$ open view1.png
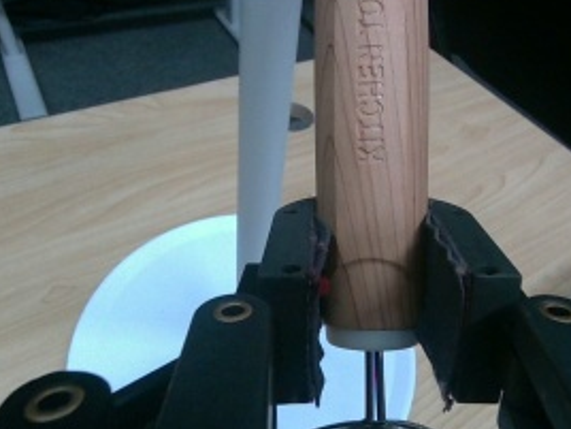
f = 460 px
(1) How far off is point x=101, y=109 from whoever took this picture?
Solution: 17.4 inches
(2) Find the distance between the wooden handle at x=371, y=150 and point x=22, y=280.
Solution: 11.9 inches
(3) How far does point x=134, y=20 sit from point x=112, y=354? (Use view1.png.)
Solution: 67.0 inches
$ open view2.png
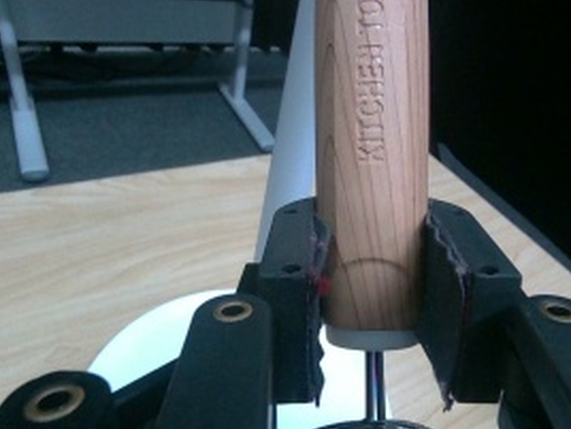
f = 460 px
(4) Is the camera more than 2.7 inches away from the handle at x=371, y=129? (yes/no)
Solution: yes
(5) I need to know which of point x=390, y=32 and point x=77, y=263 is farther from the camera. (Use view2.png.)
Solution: point x=77, y=263
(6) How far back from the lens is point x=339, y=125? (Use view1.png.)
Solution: 3.8 inches
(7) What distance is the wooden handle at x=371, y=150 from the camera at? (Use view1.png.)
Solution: 3.7 inches
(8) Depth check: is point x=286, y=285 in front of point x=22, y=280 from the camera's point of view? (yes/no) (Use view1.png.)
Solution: yes
